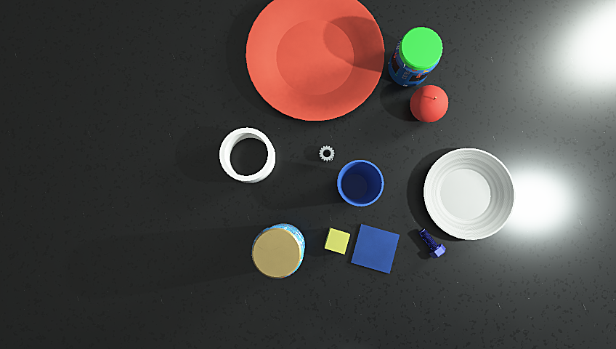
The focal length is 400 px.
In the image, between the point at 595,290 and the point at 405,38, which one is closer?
the point at 405,38

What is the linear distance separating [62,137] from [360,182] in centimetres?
56.3

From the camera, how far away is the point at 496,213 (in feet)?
2.372

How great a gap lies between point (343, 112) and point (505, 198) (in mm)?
327

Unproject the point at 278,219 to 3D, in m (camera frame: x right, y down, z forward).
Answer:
(-0.054, 0.083, 0.737)

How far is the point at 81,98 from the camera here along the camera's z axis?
2.499 ft

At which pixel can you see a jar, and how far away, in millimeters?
(415,57), 664 millimeters

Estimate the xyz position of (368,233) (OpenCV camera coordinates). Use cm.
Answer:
(11.0, 10.6, 72.8)

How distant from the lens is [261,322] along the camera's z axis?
720 mm

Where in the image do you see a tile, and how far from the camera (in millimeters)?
(375,249), 726 millimeters

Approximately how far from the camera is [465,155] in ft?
2.389

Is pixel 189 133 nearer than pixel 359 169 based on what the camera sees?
No

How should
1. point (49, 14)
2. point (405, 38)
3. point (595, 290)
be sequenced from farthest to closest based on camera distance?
point (49, 14), point (595, 290), point (405, 38)

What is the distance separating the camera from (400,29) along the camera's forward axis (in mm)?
770

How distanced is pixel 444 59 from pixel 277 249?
480 mm

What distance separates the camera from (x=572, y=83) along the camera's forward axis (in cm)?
75.8

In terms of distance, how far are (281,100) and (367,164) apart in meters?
0.206

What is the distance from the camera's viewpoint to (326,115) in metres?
0.732

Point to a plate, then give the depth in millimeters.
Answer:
[315, 57], 762 millimeters

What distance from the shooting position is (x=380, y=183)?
0.657 m
